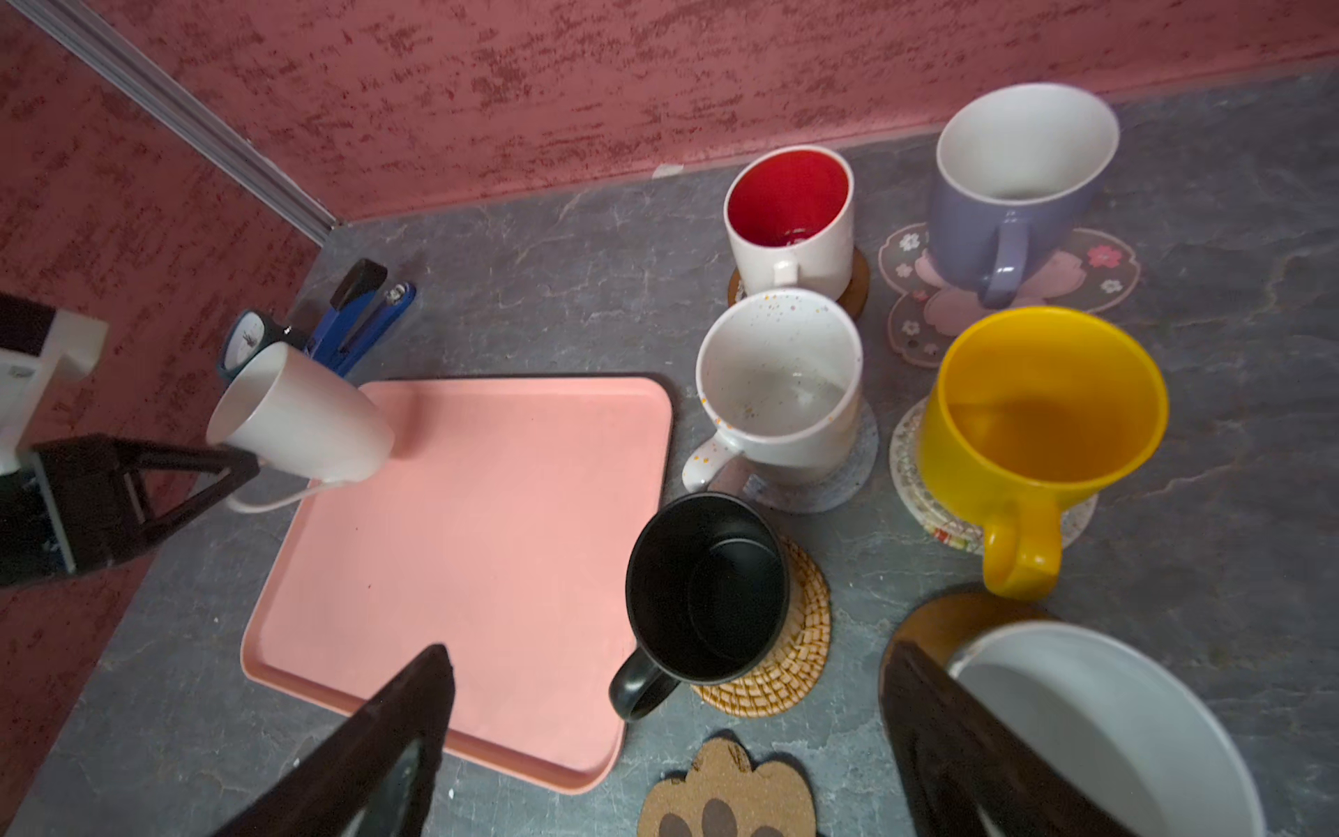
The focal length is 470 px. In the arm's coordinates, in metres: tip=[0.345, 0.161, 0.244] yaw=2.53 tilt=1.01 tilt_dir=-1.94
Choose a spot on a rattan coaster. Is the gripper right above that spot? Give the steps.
Rattan coaster: at (769, 690)
Spot straight below the gripper: (790, 679)
Gap right in the image ≈ -0.012 m
Gap up in the image ≈ -0.005 m
Image right, in the arm's axes = (cos(yaw), sin(yaw)) = (cos(2.53), sin(2.53)) = (-0.819, 0.574)
Image up, in the arm's axes = (-sin(yaw), cos(yaw)) = (-0.574, -0.819)
Move = gap right × image right + gap up × image up = -0.012 × (-0.819, 0.574) + (-0.005) × (-0.574, -0.819) = (0.013, -0.003) m
New position = tip + move = (0.345, 0.161) + (0.013, -0.003) = (0.358, 0.158) m
Length of the move = √(0.013² + (-0.003)²) = 0.013 m
Lined up (within 0.02 m)? 0.013 < 0.02, so yes
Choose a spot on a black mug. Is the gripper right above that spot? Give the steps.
Black mug: at (713, 591)
Spot straight below the gripper: (790, 679)
Gap right in the image ≈ -0.041 m
Gap up in the image ≈ 0.047 m
Image right, in the arm's axes = (cos(yaw), sin(yaw)) = (cos(2.53), sin(2.53)) = (-0.819, 0.574)
Image up, in the arm's axes = (-sin(yaw), cos(yaw)) = (-0.574, -0.819)
Move = gap right × image right + gap up × image up = -0.041 × (-0.819, 0.574) + 0.047 × (-0.574, -0.819) = (0.007, -0.062) m
New position = tip + move = (0.345, 0.161) + (0.007, -0.062) = (0.352, 0.099) m
Length of the move = √(0.007² + (-0.062)²) = 0.062 m
Lined up (within 0.02 m)? 0.062 ≥ 0.02, so no
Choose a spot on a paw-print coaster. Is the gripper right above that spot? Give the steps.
Paw-print coaster: at (1090, 274)
Spot straight below the gripper: (790, 679)
Gap right in the image ≈ 0.227 m
Gap up in the image ≈ 0.219 m
Image right, in the arm's axes = (cos(yaw), sin(yaw)) = (cos(2.53), sin(2.53)) = (-0.819, 0.574)
Image up, in the arm's axes = (-sin(yaw), cos(yaw)) = (-0.574, -0.819)
Move = gap right × image right + gap up × image up = 0.227 × (-0.819, 0.574) + 0.219 × (-0.574, -0.819) = (-0.312, -0.049) m
New position = tip + move = (0.345, 0.161) + (-0.312, -0.049) = (0.033, 0.112) m
Length of the move = √((-0.312)² + (-0.049)²) = 0.316 m
Lined up (within 0.02 m)? 0.316 ≥ 0.02, so no
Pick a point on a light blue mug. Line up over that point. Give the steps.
Light blue mug: at (1025, 152)
Spot straight below the gripper: (790, 679)
Gap right in the image ≈ 0.194 m
Gap up in the image ≈ 0.277 m
Image right, in the arm's axes = (cos(yaw), sin(yaw)) = (cos(2.53), sin(2.53)) = (-0.819, 0.574)
Image up, in the arm's axes = (-sin(yaw), cos(yaw)) = (-0.574, -0.819)
Move = gap right × image right + gap up × image up = 0.194 × (-0.819, 0.574) + 0.277 × (-0.574, -0.819) = (-0.318, -0.116) m
New position = tip + move = (0.345, 0.161) + (-0.318, -0.116) = (0.027, 0.045) m
Length of the move = √((-0.318)² + (-0.116)²) = 0.338 m
Lined up before moving (within 0.02 m)? 0.338 ≥ 0.02, so no
